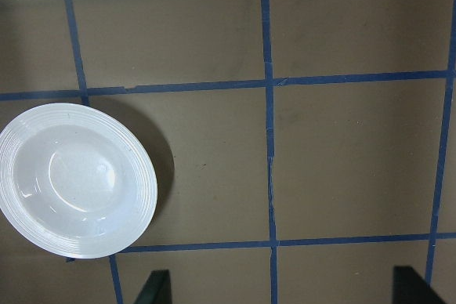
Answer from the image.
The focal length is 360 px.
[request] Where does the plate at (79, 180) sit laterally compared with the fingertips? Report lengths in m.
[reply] Left by 0.254 meters
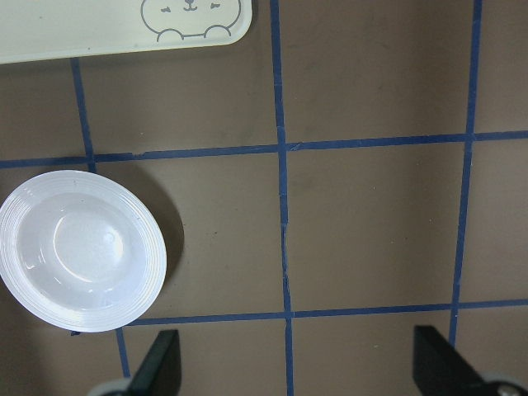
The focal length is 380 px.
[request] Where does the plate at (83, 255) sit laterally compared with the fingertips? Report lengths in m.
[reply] Left by 0.258 meters
